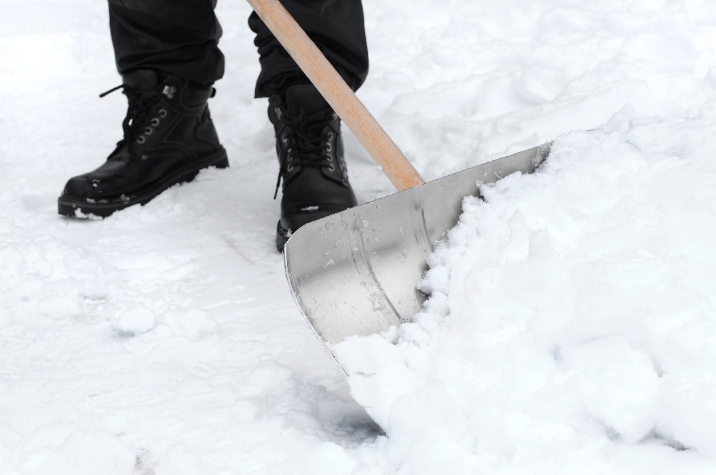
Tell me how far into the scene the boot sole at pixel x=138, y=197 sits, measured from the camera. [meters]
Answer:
The camera is 2.139 meters from the boot sole at pixel x=138, y=197.
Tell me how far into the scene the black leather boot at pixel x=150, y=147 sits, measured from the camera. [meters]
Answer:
The camera is 2.178 meters from the black leather boot at pixel x=150, y=147.
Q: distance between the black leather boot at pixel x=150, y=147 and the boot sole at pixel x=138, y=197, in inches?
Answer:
Straight line: 4.2 inches.
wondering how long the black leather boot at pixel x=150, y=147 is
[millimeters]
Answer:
Approximately 360 millimeters.
